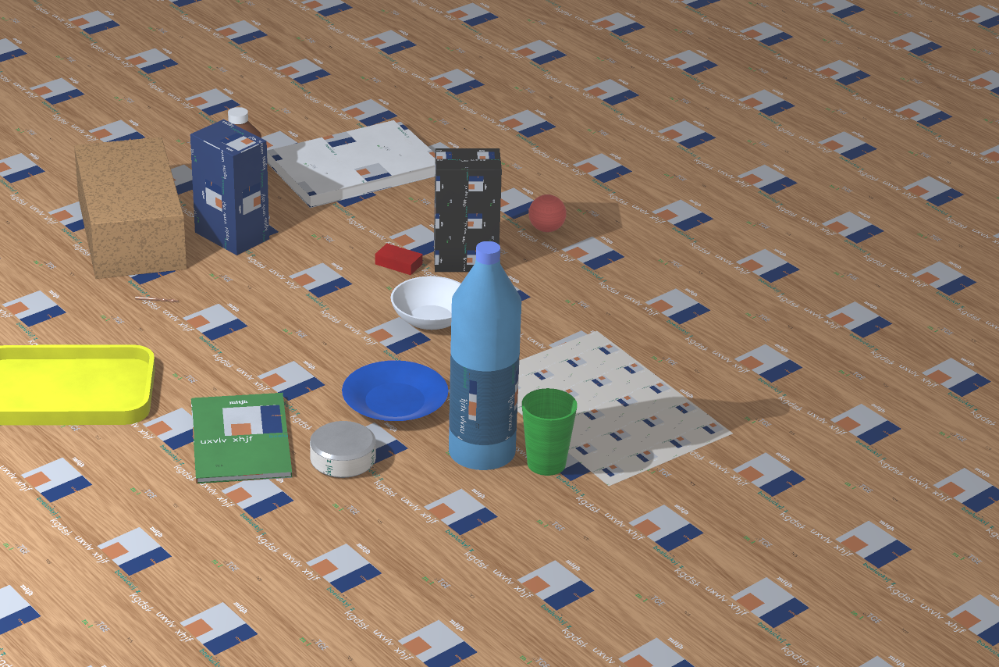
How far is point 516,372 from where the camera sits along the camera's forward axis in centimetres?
302.0

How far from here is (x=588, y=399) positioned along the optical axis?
321.3 centimetres

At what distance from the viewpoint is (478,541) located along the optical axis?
294.9cm

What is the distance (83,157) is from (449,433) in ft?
2.679

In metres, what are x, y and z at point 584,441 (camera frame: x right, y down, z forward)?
(0.113, 0.143, 3.132)

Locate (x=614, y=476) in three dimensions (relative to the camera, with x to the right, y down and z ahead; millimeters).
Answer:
(149, 185, 3070)

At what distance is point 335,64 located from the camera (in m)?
4.021

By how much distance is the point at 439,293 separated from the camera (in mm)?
3396

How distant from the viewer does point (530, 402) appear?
10.035ft

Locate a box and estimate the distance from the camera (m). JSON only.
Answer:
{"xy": [230, 187], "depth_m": 3.438}

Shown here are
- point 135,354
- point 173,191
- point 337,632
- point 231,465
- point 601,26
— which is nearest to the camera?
point 337,632

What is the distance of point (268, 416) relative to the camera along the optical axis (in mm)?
3143

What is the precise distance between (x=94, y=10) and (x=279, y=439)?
1347 mm

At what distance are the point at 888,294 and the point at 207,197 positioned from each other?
1.008 meters

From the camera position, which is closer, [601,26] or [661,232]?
[661,232]

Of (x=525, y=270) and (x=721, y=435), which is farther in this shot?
(x=525, y=270)

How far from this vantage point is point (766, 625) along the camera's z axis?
283.1cm

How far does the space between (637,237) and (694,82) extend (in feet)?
1.724
